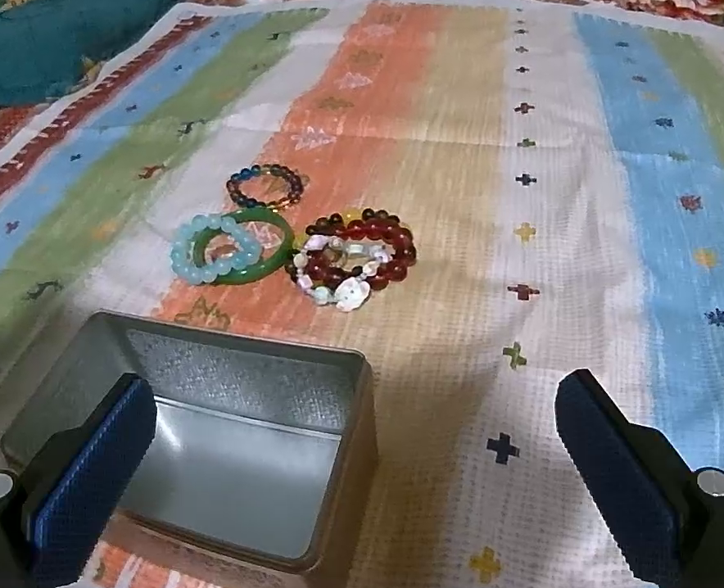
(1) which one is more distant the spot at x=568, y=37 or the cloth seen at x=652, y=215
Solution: the spot at x=568, y=37
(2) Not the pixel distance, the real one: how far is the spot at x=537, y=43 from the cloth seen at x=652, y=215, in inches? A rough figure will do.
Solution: 14 in
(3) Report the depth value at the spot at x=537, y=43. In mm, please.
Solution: 559 mm
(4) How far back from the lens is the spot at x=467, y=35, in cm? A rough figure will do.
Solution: 59 cm
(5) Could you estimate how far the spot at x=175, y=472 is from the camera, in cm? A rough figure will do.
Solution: 23 cm
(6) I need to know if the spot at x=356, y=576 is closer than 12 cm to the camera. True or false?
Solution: false
